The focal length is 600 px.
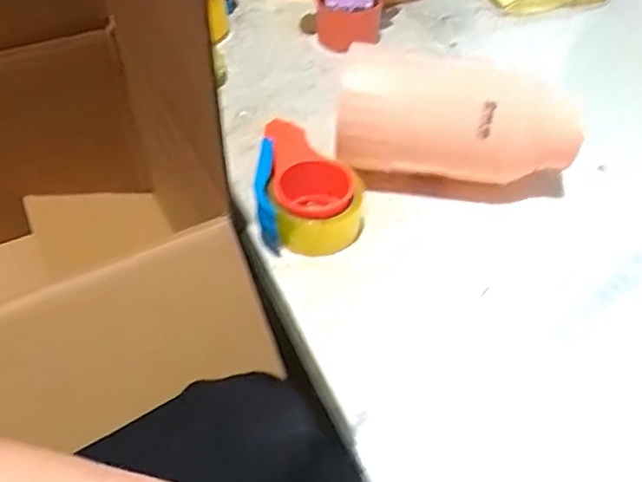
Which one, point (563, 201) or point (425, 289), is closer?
point (425, 289)

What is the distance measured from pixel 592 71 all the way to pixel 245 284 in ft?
2.104

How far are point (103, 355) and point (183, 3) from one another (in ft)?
2.212

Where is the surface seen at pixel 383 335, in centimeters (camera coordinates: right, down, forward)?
(5.7, 8.5, 54.4)

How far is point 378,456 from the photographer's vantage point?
0.458 m

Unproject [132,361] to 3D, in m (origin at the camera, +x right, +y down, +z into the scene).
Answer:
(-0.174, 0.111, 0.556)

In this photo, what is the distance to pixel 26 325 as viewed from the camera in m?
0.498

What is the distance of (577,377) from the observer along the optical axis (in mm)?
491

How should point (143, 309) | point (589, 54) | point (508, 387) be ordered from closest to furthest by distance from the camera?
point (508, 387) → point (143, 309) → point (589, 54)

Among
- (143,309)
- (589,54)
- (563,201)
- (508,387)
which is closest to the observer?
(508,387)

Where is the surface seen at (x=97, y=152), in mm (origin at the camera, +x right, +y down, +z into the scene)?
(-367, -146, 992)

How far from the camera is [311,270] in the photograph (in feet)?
1.956

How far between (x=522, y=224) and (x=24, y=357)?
0.490 metres

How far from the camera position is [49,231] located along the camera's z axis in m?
1.025

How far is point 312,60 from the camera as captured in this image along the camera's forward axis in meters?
0.865

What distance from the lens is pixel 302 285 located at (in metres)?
0.585

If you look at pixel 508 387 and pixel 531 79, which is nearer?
pixel 508 387

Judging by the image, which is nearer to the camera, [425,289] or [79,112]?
[425,289]

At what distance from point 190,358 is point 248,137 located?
0.313m

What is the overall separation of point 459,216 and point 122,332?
0.359 metres

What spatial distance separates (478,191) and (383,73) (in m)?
0.165

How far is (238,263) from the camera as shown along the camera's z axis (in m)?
0.582

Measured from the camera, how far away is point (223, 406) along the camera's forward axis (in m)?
0.458
